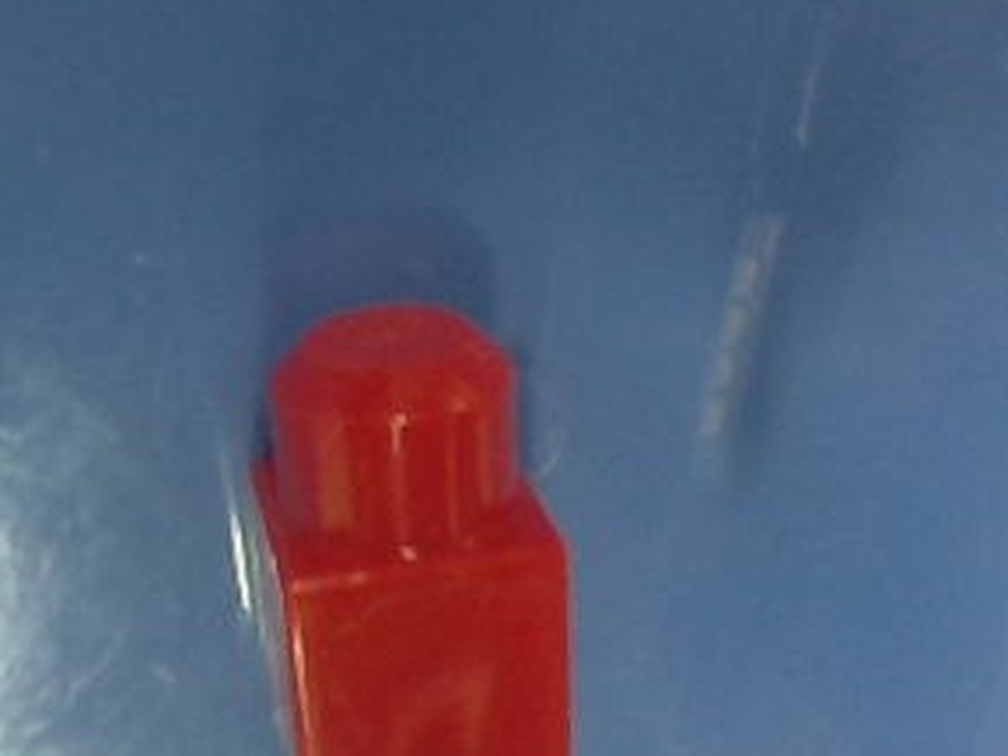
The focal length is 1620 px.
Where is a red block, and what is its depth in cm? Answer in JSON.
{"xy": [411, 544], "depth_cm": 16.6}
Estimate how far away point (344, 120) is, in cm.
17.1
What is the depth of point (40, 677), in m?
0.194
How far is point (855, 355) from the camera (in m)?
0.193
